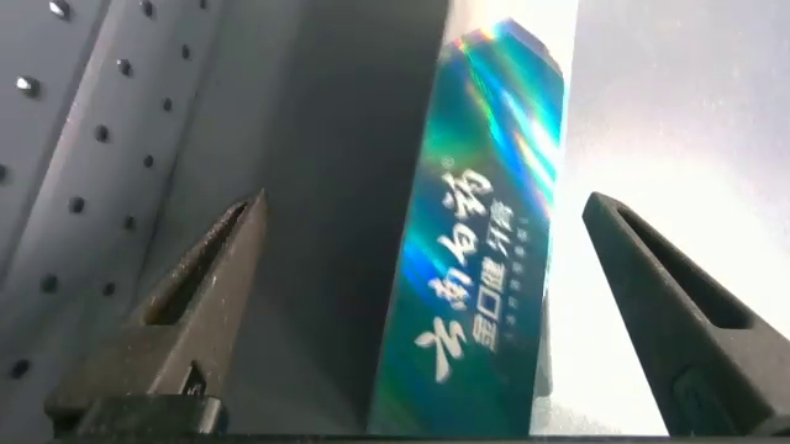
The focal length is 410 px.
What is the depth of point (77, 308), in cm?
13.2
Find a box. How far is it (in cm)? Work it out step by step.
Position in the image: (482, 259)
Opposite edges: (406, 222), (550, 239)
Span in the image = √((550 - 406)² + (239 - 222)²) = 145 px
True span ≈ 3.7 cm
Depth = focal length · true span / span in the image = 410 · 3.7 / 145 = 10.5 cm
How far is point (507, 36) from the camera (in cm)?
11.4
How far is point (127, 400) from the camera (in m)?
0.064
